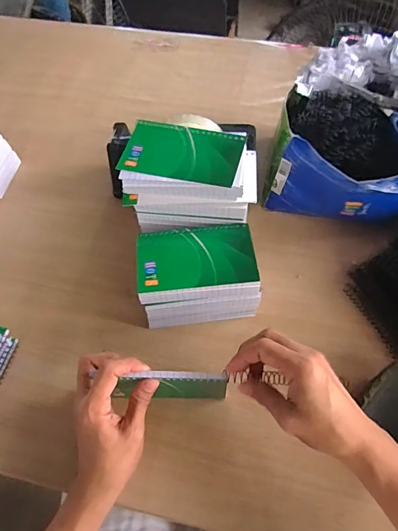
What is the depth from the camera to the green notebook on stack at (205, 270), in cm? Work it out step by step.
Opposite edges: (136, 271), (255, 255)
Real span across the view ~ 13.5 cm
Apparent span = sqrt((255 - 136)**2 + (271 - 255)**2) = 120 px
Focal length ~ 390 px
Distance from the camera = focal length * real span / apparent span = 390 * 13.5 / 120 = 43.9 cm
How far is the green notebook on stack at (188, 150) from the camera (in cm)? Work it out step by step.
Opposite edges: (127, 144), (239, 162)
Real span across the view ~ 12.6 cm
Apparent span = sqrt((239 - 127)**2 + (162 - 144)**2) = 113 px
Distance from the camera = focal length * real span / apparent span = 390 * 12.6 / 113 = 43.5 cm
